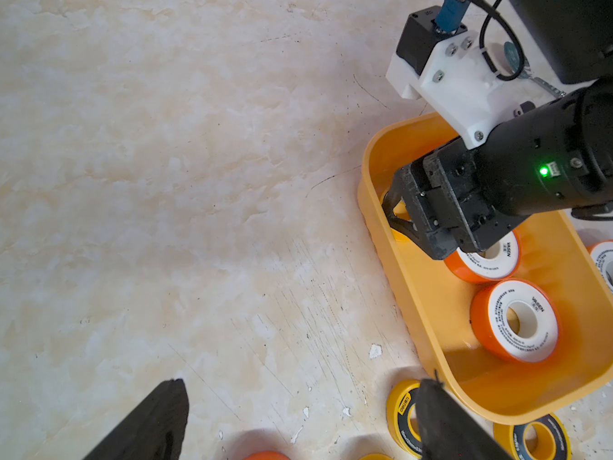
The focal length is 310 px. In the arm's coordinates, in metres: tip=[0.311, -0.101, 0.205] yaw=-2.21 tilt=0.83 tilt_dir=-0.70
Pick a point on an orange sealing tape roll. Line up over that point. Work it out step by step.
Orange sealing tape roll: at (480, 268)
Spot straight below the gripper: (279, 368)
Gap right in the image ~ 0.186 m
Gap up in the image ~ 0.081 m
Image right, in the arm's axes = (cos(yaw), sin(yaw)) = (cos(-2.21), sin(-2.21)) = (-0.597, -0.803)
Image up, in the arm's axes = (-sin(yaw), cos(yaw)) = (0.803, -0.597)
Move = gap right * image right + gap up * image up = 0.186 * (-0.597, -0.803) + 0.081 * (0.803, -0.597) = (-0.046, -0.198) m
New position = tip + move = (0.311, -0.101) + (-0.046, -0.198) = (0.265, -0.299) m
Length of the move = sqrt((-0.046)**2 + (-0.198)**2) = 0.203 m
Lined up before moving (within 0.02 m)? 0.203 >= 0.02, so no
